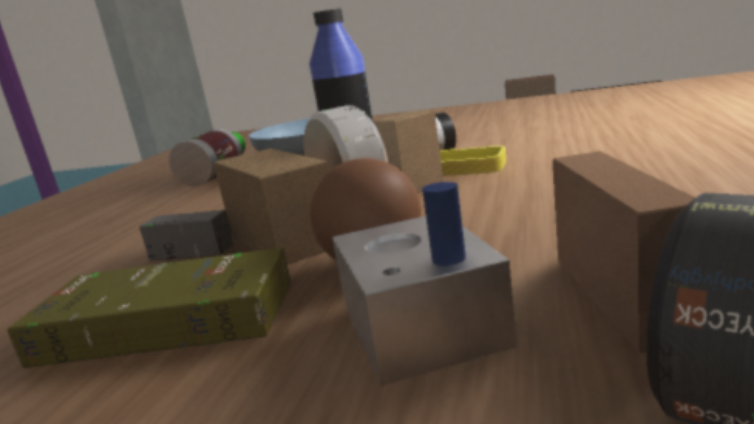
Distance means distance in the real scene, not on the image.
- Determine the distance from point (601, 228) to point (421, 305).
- 8.7 centimetres
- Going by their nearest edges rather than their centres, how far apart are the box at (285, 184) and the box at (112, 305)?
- 2.8 centimetres
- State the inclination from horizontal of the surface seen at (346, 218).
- 76 degrees
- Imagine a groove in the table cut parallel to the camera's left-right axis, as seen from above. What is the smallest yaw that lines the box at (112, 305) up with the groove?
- 2 degrees
